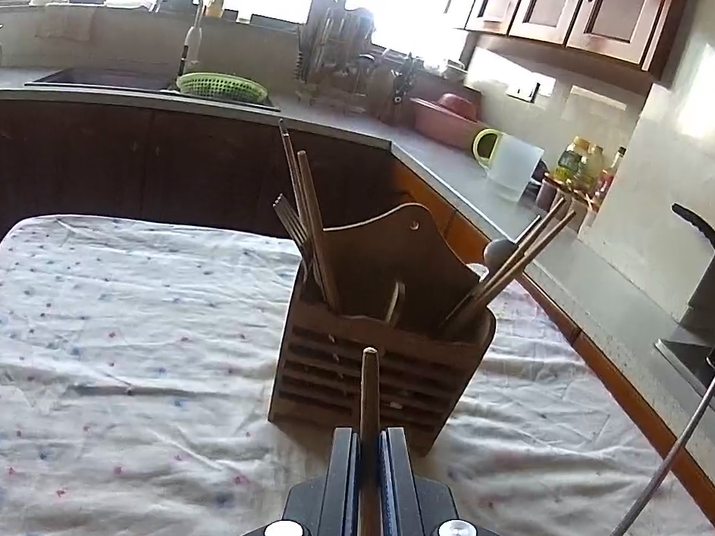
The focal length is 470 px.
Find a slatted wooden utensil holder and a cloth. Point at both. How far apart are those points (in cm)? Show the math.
Slatted wooden utensil holder: at (427, 374), depth ≈ 36.9 cm
Cloth: at (86, 425), depth ≈ 32.3 cm
Difference across the image ≈ 27.5 cm
Depth difference = 36.9 − 32.3 = 4.6 cm
Distance = √(difference across the image² + depth difference²) = √(27.5² + 4.6²) = 27.9 cm
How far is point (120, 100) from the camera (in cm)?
111.2
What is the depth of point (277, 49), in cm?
162.1
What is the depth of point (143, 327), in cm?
44.2
